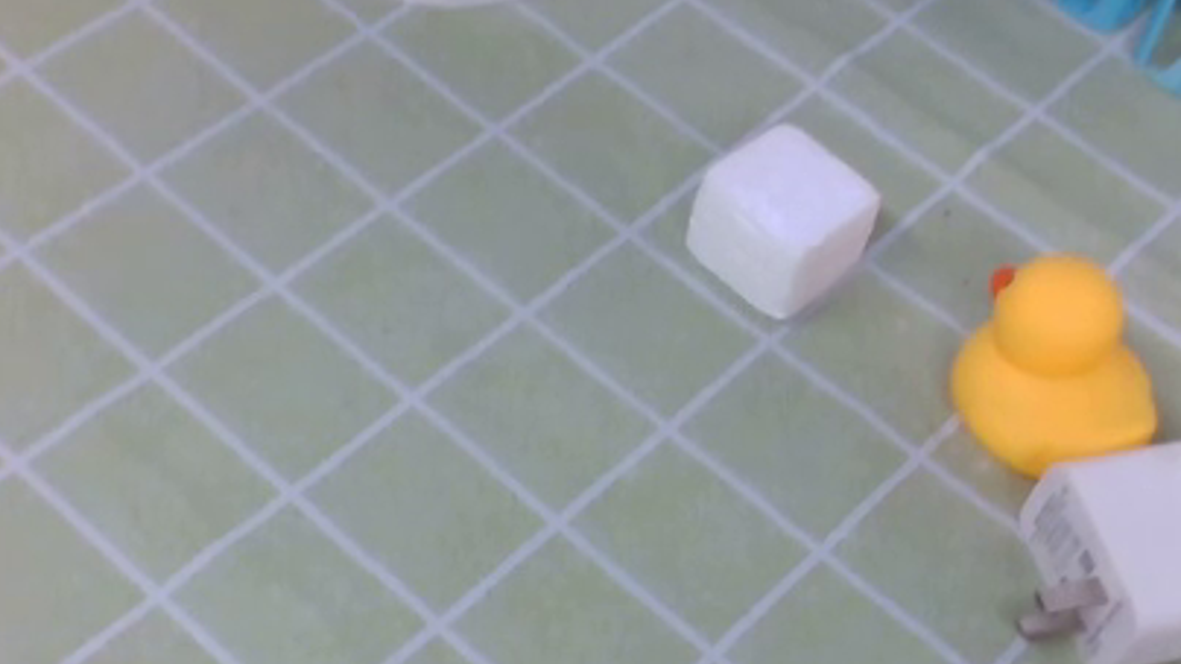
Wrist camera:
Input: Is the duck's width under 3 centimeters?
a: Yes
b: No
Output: b
